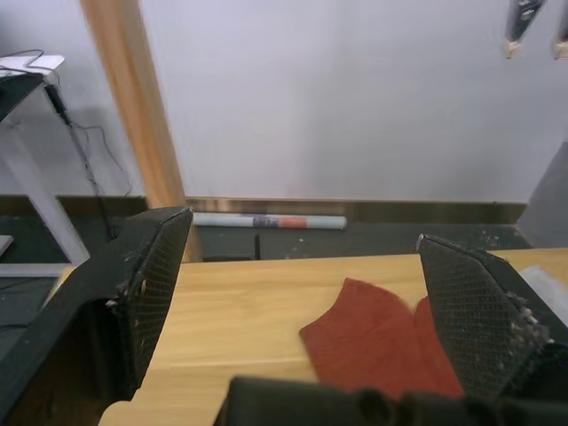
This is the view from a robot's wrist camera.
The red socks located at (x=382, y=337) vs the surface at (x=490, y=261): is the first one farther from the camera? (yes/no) yes
